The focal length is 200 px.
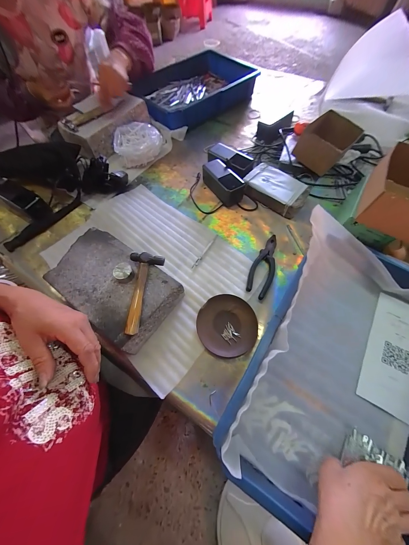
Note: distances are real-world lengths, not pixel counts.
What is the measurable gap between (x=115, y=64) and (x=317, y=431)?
960mm

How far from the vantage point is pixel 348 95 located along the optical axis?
2.349 ft

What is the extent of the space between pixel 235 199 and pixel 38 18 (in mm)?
861

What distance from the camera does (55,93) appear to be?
65.1 cm

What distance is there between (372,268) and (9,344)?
58.9cm

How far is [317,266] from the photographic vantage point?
378 millimetres

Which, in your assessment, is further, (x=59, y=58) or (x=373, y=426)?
(x=59, y=58)

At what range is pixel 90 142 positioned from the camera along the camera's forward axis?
1.970 feet

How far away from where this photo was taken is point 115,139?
0.62 meters

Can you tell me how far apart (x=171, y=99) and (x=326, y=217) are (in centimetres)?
78.4

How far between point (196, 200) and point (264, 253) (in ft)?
0.80

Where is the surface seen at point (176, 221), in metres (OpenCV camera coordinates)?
(-0.073, -0.133, 0.529)

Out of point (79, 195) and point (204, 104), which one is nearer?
point (79, 195)

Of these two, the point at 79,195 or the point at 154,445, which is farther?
the point at 154,445

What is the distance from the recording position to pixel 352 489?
24.0 cm

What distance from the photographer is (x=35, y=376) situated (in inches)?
9.52

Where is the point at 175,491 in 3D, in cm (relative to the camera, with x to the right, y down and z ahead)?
(-10.2, 76.5, 71.1)

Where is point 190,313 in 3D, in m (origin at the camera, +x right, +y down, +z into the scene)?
(-0.029, 0.083, 0.414)

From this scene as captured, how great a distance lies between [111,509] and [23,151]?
1.18m

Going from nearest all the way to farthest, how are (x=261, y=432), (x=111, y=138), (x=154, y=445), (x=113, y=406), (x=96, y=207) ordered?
(x=261, y=432) < (x=113, y=406) < (x=96, y=207) < (x=111, y=138) < (x=154, y=445)

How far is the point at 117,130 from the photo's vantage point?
0.62m

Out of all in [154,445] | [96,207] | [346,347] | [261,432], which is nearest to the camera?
[261,432]

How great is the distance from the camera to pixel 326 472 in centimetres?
26.8
